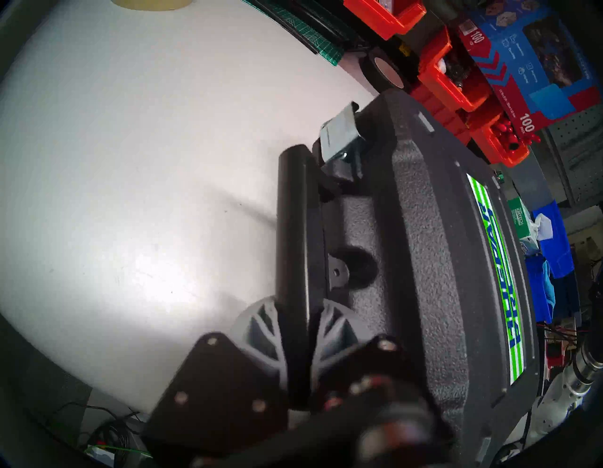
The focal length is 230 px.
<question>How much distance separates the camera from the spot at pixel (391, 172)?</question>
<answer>12.8cm.</answer>
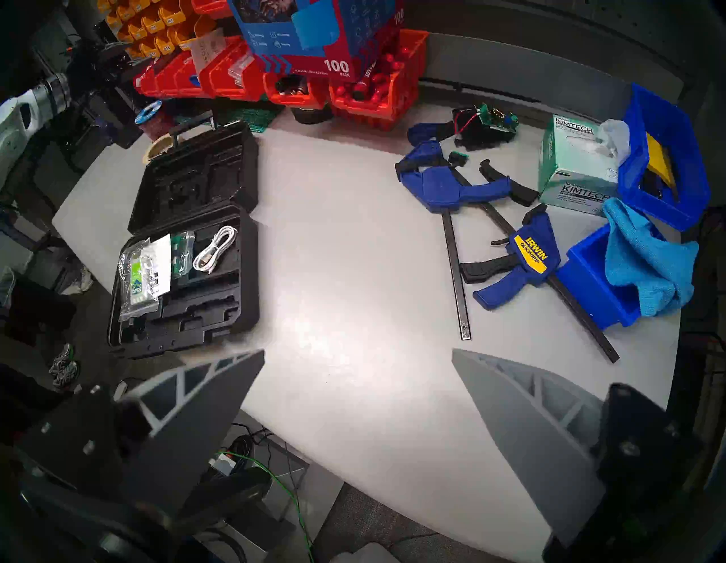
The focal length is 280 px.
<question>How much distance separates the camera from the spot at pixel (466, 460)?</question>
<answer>28.7cm.</answer>
